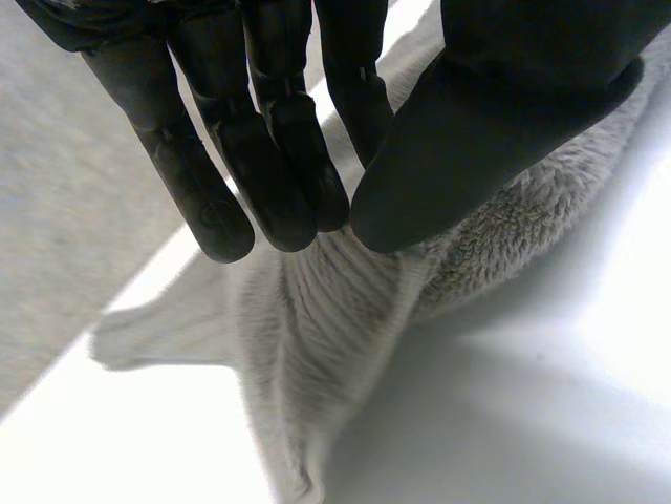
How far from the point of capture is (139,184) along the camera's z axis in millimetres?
583

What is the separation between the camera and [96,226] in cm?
55.5

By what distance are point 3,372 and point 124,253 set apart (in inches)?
7.86

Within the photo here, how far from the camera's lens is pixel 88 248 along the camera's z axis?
1.809 feet

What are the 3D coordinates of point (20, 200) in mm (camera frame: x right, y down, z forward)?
(-392, -69, 505)

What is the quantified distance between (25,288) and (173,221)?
201mm

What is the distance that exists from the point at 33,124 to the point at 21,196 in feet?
0.299

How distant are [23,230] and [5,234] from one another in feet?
0.060

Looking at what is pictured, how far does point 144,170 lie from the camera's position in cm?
58.6

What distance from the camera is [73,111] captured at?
0.531 m

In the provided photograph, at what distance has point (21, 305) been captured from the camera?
0.513 m

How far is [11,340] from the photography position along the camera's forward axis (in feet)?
1.670

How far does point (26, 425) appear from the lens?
42.5cm

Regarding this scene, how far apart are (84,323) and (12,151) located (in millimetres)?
233

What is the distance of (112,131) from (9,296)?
0.811 feet

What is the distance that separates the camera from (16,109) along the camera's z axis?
49.7 centimetres

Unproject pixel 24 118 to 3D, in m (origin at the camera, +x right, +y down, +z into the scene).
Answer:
(-0.384, -0.169, 0.502)

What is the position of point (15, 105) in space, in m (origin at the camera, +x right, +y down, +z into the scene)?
(-0.391, -0.182, 0.496)
